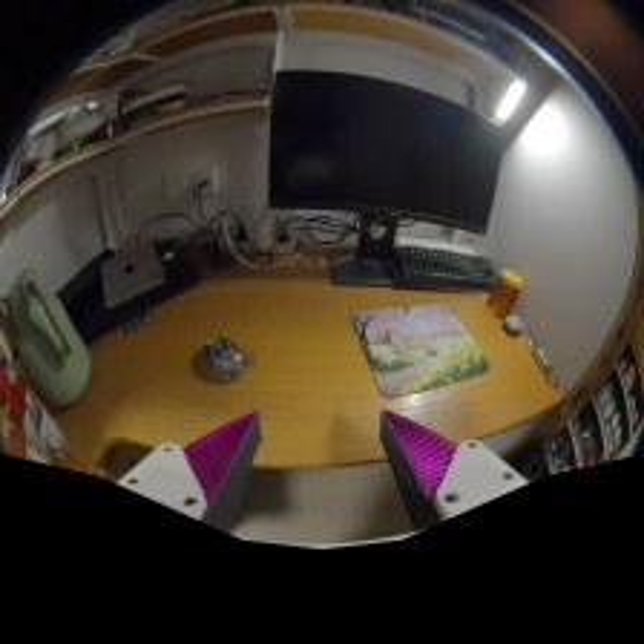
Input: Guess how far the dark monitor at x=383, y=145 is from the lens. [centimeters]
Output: approximately 41.2 centimeters
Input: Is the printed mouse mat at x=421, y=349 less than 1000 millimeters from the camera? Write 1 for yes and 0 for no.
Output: 1
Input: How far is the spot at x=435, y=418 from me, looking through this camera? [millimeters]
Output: approximately 360 millimeters
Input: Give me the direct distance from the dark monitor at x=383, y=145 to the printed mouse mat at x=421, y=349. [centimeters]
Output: approximately 42.6 centimeters
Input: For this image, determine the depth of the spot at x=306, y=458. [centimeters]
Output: approximately 30.6 centimeters
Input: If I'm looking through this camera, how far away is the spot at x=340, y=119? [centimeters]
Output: approximately 37.4 centimeters
